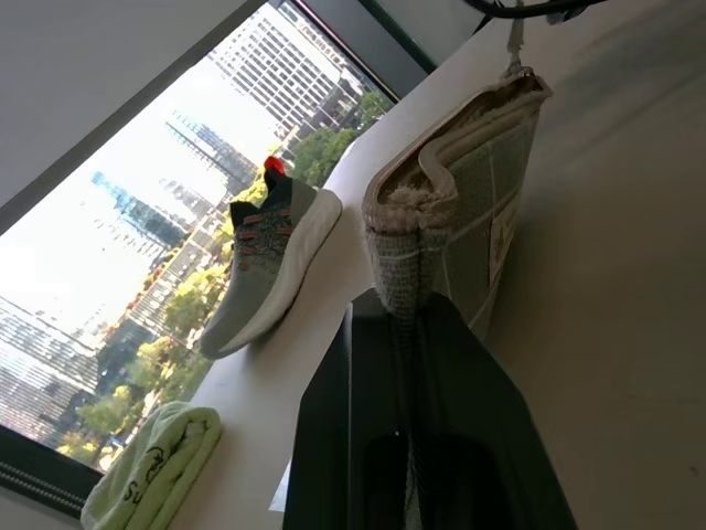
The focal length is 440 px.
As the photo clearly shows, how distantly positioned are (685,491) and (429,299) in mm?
88

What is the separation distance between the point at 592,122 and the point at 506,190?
5.03 inches

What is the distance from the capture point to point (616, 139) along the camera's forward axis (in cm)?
21.5

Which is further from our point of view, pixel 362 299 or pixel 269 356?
pixel 269 356

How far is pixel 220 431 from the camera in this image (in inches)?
16.68

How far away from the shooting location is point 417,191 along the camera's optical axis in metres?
0.083

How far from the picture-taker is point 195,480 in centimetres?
40.5

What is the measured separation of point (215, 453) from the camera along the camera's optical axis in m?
0.409

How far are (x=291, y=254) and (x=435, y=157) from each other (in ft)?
1.372

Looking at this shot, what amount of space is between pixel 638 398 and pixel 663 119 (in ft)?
0.457

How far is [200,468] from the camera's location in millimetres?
407

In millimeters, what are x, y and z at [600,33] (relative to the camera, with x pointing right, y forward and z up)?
(174, 300, 166)

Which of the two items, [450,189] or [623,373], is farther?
[623,373]

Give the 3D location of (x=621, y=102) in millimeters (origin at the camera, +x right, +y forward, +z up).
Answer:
(145, 231, 91)

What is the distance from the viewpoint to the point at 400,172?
9.2 cm

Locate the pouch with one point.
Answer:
[485, 177]

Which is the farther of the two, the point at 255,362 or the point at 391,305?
the point at 255,362

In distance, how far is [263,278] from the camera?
1.621 feet
